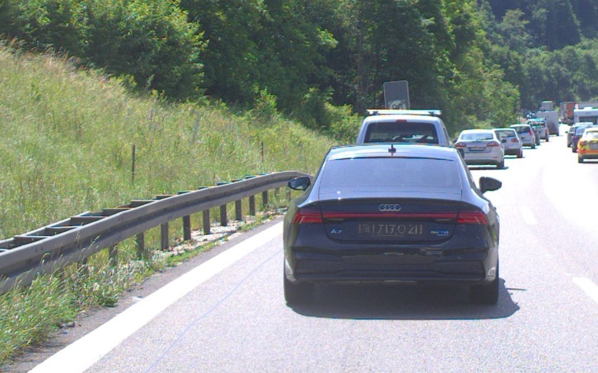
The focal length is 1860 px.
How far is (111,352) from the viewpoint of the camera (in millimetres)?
13046

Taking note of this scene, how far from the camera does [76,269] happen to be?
13791mm

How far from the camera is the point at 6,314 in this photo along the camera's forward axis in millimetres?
11543

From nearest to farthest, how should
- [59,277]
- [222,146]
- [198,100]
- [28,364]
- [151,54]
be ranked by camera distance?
[28,364] < [59,277] < [222,146] < [198,100] < [151,54]

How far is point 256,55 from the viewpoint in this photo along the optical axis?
251 feet

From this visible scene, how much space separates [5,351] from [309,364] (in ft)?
6.75

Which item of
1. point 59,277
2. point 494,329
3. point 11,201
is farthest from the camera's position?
point 11,201

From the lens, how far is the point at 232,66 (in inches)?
2965

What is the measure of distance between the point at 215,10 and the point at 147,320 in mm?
60339

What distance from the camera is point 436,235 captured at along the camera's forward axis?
1510 centimetres

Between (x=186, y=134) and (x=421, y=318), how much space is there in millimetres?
35097

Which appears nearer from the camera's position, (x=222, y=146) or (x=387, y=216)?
(x=387, y=216)

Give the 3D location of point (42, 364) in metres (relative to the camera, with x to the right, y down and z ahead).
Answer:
(-1.69, 1.16, 12.39)

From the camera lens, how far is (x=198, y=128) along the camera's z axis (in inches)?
2068

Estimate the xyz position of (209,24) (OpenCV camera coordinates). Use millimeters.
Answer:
(-3307, -5936, 68819)

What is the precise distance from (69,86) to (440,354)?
3017 centimetres

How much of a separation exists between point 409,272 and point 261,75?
6483 cm

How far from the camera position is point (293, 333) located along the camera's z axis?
14184 millimetres

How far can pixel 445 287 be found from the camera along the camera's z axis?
15272 millimetres

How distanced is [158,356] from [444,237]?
11.2ft

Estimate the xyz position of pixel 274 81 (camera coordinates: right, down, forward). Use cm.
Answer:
(-107, -449, 7991)

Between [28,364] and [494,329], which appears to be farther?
[494,329]

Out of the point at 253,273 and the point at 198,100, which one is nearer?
the point at 253,273
